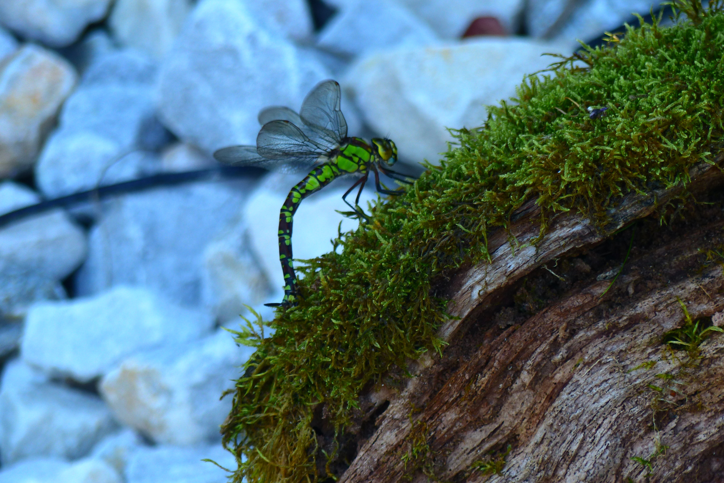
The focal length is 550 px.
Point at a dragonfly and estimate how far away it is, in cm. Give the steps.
Location: (313, 158)
Endpoints: (268, 305), (337, 84)
Apparent size = √((337 − 268)² + (305 − 84)²) = 232 px
True size ≈ 6.4 cm
Depth = focal length × true size / apparent size = 550 × 6.4 / 232 = 15.2 cm
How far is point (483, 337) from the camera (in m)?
0.137
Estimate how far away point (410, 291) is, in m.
0.130
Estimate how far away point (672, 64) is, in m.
0.130
